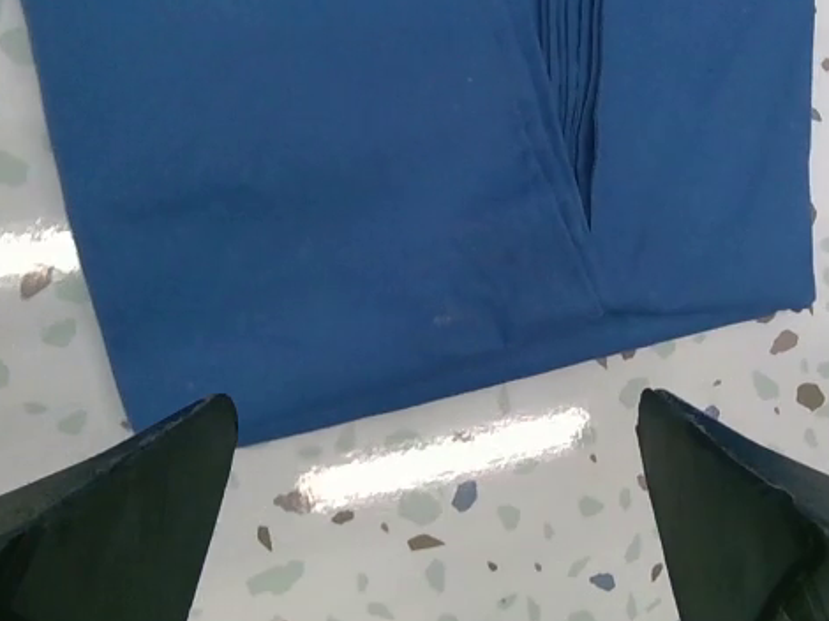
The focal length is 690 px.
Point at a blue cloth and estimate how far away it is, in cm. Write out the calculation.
Position in the image: (415, 129)
Edges: (55, 149), (806, 149)
Size in the image = 806 - 55 = 751 px
Real size ≈ 35.8 cm
Distance = focal length * real size / size in the image = 690 * 35.8 / 751 = 32.9 cm
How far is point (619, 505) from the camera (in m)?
0.365
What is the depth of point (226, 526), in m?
0.306
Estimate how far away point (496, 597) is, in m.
0.345
